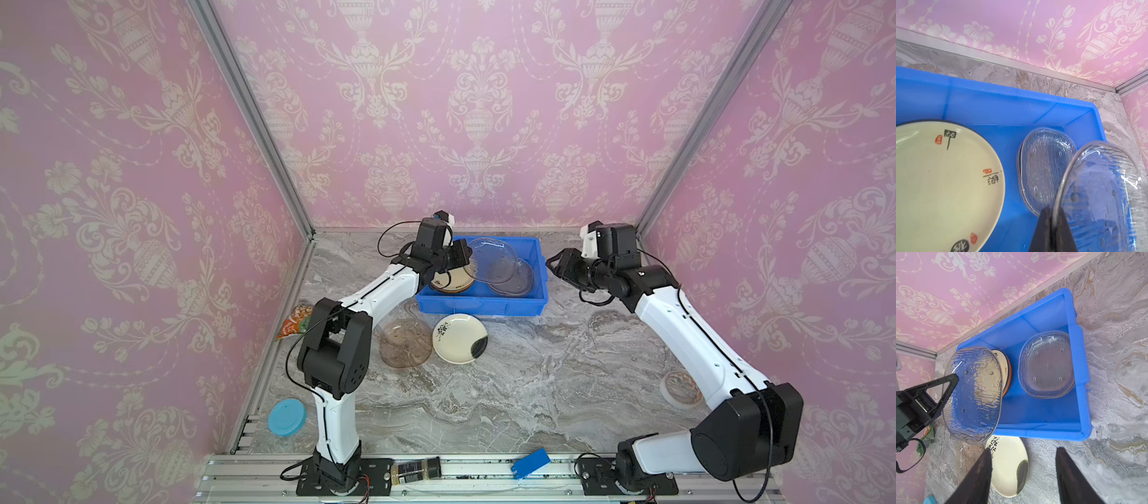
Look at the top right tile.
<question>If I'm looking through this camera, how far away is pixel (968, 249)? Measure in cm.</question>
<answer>17.8 centimetres</answer>
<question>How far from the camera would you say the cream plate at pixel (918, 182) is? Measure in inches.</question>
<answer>7.7 inches</answer>
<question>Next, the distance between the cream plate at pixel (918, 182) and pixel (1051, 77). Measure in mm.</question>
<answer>355 millimetres</answer>
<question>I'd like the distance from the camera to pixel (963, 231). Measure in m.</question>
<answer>0.190 metres</answer>
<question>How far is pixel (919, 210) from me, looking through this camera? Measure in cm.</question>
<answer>18.8 centimetres</answer>
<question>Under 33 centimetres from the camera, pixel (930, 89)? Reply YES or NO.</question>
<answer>YES</answer>
